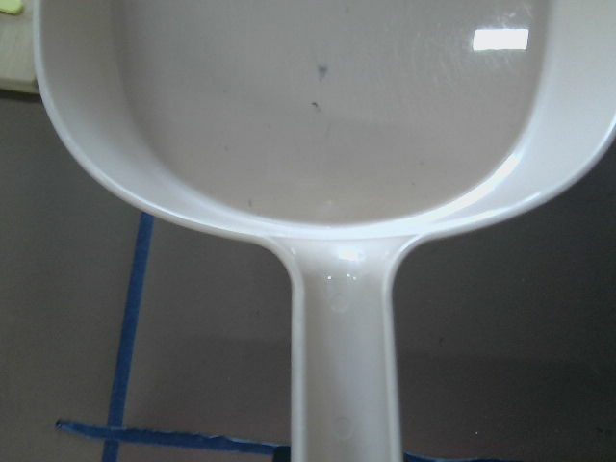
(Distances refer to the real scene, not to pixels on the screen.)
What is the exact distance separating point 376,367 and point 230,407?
0.709 ft

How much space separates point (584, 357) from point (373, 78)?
264 mm

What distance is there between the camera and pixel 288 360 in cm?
31.8

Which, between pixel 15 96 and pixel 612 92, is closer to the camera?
pixel 612 92

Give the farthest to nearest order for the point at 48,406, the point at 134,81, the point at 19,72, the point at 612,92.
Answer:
the point at 19,72, the point at 48,406, the point at 134,81, the point at 612,92

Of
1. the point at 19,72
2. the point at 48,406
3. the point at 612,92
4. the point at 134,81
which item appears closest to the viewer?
the point at 612,92

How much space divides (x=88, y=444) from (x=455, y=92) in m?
0.317

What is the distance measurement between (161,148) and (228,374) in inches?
7.22

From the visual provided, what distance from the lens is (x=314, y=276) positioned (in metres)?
0.134

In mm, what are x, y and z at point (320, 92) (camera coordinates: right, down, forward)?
(5, -62, 196)

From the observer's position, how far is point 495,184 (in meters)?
0.186

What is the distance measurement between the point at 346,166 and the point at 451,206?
0.047 m

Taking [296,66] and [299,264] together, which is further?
[296,66]

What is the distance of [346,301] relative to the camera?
13.1 cm

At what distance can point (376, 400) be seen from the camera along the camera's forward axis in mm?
123

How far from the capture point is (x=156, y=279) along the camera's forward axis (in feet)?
1.069

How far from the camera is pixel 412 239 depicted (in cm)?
13.9

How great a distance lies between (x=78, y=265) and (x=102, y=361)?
0.236ft

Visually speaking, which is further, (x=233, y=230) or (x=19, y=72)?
(x=19, y=72)

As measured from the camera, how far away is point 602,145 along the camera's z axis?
0.523 ft

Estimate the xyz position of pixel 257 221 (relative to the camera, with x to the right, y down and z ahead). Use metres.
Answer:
(-0.021, -0.005, 0.185)

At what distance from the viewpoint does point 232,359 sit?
12.50 inches

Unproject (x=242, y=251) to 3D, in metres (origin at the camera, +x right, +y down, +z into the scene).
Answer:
(-0.049, 0.013, 0.329)
